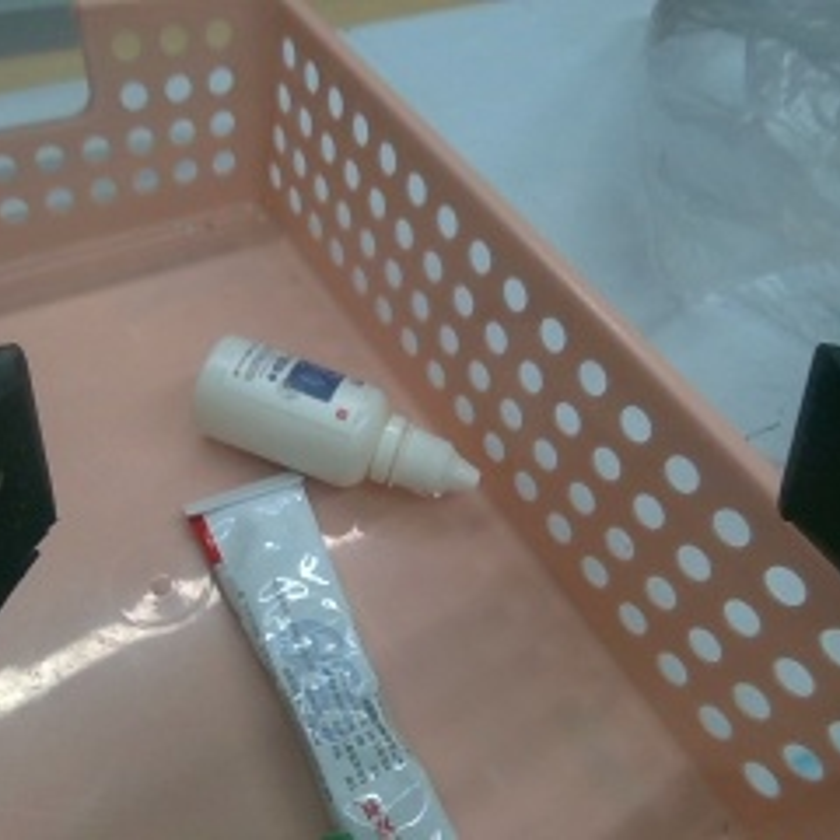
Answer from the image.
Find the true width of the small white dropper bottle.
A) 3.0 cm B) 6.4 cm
A

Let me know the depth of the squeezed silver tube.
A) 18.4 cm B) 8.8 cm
A

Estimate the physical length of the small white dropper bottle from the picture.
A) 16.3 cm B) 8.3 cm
B

